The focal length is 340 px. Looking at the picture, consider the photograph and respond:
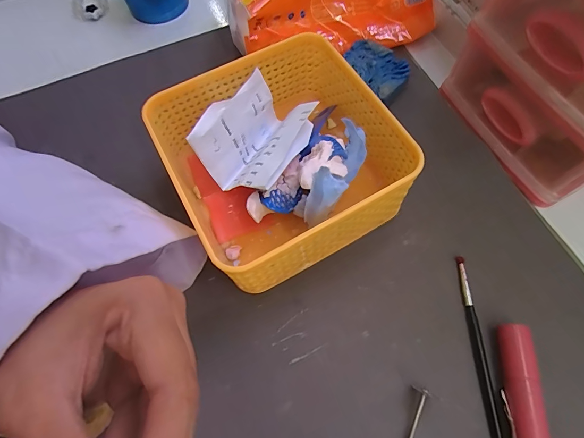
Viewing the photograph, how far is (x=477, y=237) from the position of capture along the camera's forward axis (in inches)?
9.04

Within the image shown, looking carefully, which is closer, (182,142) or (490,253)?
(490,253)

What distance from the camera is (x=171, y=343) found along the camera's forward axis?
0.124 metres

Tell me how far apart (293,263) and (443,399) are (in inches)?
4.61

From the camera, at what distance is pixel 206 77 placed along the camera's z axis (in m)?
0.217

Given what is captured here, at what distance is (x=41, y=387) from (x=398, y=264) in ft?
0.628

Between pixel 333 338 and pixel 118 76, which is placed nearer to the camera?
pixel 333 338

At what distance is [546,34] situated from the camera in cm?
18.3

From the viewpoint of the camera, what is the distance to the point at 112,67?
317 millimetres

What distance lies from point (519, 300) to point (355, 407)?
124 mm

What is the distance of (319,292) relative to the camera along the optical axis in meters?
0.220

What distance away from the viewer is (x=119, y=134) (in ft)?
1.189

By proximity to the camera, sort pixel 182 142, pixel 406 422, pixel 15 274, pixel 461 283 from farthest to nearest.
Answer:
pixel 182 142
pixel 461 283
pixel 406 422
pixel 15 274

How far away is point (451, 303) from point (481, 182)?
0.100m

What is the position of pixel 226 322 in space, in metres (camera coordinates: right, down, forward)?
(-0.041, 0.066, 0.216)

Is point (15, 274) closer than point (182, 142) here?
Yes

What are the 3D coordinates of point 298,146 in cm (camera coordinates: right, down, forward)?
(0.5, -4.6, 21.4)

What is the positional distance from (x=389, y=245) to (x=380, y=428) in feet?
0.361

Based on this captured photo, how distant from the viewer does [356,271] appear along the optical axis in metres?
0.223

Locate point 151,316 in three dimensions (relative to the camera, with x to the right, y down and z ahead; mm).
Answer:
(-52, 36, 128)

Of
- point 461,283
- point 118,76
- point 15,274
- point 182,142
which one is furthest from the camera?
point 118,76

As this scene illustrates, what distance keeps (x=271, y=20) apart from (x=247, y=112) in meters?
0.096

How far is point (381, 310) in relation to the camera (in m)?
0.213
